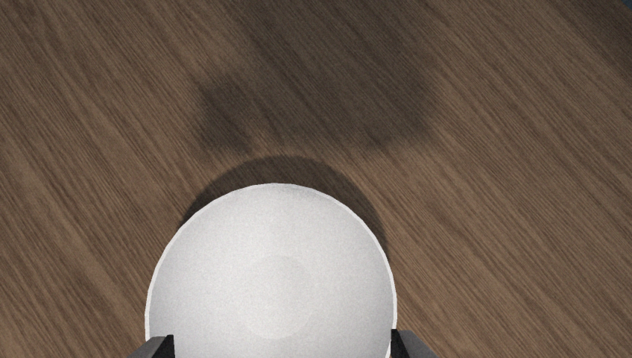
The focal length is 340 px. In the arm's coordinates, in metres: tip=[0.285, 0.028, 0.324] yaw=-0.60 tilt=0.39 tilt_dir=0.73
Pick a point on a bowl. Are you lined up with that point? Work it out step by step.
Bowl: pixel (273, 280)
Where the gripper would land: (278, 290)
Error right in the image ≈ -0.005 m
Error up in the image ≈ 0.011 m
Image right, in the arm's axes = (cos(yaw), sin(yaw)) = (cos(-0.60), sin(-0.60)) = (0.825, -0.565)
Image up, in the arm's axes = (-sin(yaw), cos(yaw)) = (0.565, 0.825)
Move = error right · image right + error up · image up = -0.005 · (0.825, -0.565) + 0.011 · (0.565, 0.825) = (0.002, 0.012) m
New position = tip + move = (0.285, 0.028) + (0.002, 0.012) = (0.287, 0.040) m
Length of the move = √(0.002² + 0.012²) = 0.012 m
Lined up (within 0.02 m)? 0.012 < 0.02, so yes
